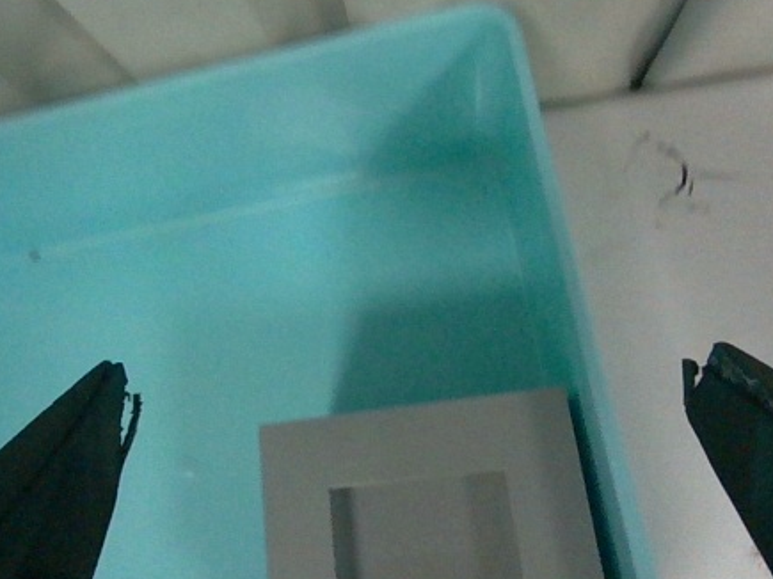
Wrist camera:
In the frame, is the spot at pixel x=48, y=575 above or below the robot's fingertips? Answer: Below.
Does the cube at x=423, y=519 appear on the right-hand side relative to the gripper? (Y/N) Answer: Y.
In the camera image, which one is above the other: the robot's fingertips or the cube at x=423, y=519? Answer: The robot's fingertips.
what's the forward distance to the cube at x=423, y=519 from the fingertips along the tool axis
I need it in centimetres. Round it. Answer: 5 centimetres.
